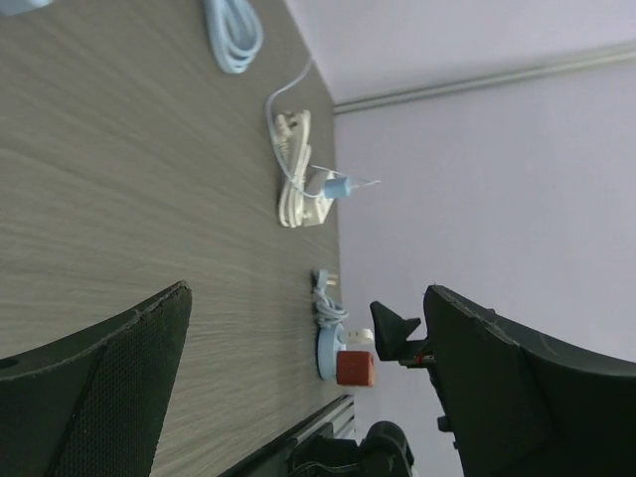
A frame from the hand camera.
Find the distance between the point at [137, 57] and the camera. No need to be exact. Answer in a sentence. That's 30cm.
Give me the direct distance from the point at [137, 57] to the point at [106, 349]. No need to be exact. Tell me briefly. Around 29cm, point to point.
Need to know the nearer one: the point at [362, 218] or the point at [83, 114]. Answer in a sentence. That would be the point at [83, 114].
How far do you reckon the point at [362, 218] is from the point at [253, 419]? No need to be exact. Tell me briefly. About 61cm.
